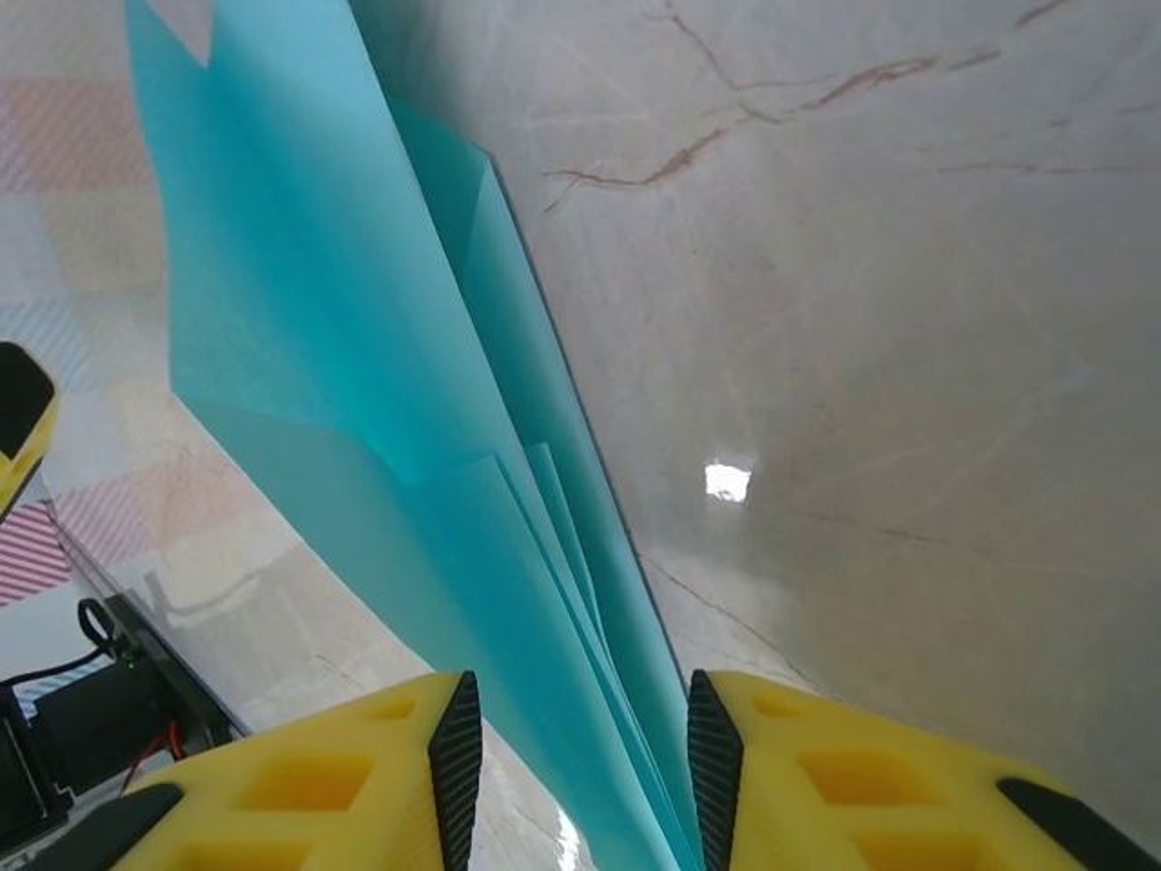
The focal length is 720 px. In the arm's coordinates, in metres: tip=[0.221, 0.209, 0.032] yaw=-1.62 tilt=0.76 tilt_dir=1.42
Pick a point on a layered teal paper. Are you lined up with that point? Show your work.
Layered teal paper: at (365, 349)
Spot straight below the gripper: (690, 623)
Error right in the image ~ -0.077 m
Error up in the image ~ 0.030 m
Image right, in the arm's axes = (cos(yaw), sin(yaw)) = (cos(-1.62), sin(-1.62)) = (-0.049, -0.999)
Image up, in the arm's axes = (-sin(yaw), cos(yaw)) = (0.999, -0.049)
Move = error right * image right + error up * image up = -0.077 * (-0.049, -0.999) + 0.030 * (0.999, -0.049) = (0.034, 0.075) m
New position = tip + move = (0.221, 0.209) + (0.034, 0.075) = (0.255, 0.284) m
Distance to move = sqrt(0.034**2 + 0.075**2) = 0.082 m
Lined up (within 0.02 m)? 0.082 >= 0.02, so no
